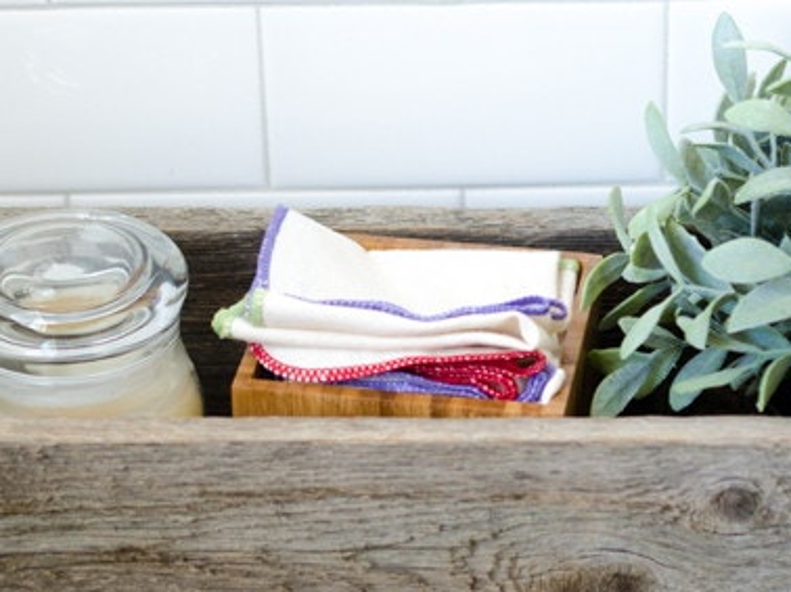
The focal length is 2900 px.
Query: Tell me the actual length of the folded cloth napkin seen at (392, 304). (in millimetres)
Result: 146mm
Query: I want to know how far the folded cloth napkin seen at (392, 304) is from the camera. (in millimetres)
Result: 1191mm
